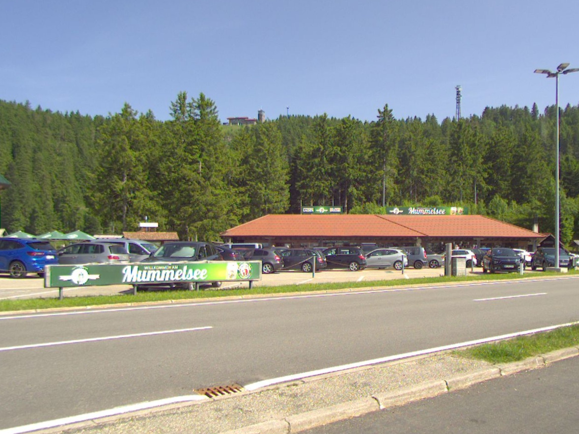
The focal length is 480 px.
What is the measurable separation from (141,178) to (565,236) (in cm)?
5900

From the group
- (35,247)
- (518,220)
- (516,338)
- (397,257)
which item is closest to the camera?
(516,338)

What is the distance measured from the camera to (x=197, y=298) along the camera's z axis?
472 inches

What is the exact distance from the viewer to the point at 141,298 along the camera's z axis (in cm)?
1166

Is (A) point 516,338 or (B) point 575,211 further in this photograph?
(B) point 575,211

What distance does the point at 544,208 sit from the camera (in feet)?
226

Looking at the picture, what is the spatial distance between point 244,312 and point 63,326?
11.0ft

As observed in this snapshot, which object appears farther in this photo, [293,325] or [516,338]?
[293,325]

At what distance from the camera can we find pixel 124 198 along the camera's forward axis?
6307 centimetres

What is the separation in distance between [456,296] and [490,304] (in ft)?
5.41

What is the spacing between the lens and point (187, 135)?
207 feet

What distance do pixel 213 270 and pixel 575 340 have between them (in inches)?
377

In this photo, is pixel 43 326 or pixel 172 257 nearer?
pixel 43 326

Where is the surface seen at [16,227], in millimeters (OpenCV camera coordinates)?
(-26808, 990, 48344)

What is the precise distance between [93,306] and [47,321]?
6.79 feet

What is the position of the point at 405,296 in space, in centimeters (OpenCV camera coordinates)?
(310, 205, 1274)

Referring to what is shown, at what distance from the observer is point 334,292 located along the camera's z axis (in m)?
13.8

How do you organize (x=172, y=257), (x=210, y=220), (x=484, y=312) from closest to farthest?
1. (x=484, y=312)
2. (x=172, y=257)
3. (x=210, y=220)

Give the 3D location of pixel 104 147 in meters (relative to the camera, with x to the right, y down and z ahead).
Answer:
(-23.04, -8.30, 61.49)

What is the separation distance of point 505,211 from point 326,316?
71779 mm

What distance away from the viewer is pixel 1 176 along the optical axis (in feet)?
125

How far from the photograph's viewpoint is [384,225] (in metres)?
60.8

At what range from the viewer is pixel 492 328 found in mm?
7948
